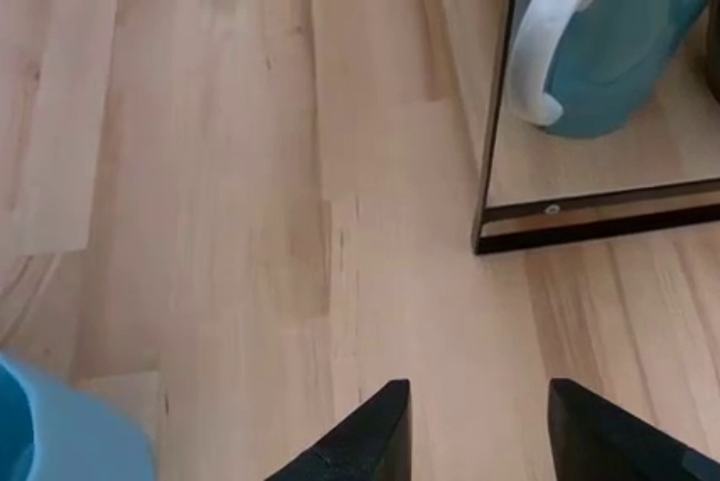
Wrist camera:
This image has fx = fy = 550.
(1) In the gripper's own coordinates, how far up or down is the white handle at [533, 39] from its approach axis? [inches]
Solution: You'd move 3.0 in up.
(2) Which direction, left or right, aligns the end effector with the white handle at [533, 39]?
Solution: Should be right.
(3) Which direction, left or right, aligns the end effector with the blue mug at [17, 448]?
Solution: Should be left.
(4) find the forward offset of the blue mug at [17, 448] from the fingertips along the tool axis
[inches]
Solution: Roughly 5.0 in ahead of the tips.
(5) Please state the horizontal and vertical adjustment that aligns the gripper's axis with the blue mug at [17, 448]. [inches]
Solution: The gripper should go 8.4 in left and 4.0 in down.
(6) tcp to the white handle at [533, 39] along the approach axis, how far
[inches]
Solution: Around 4.8 in forward.
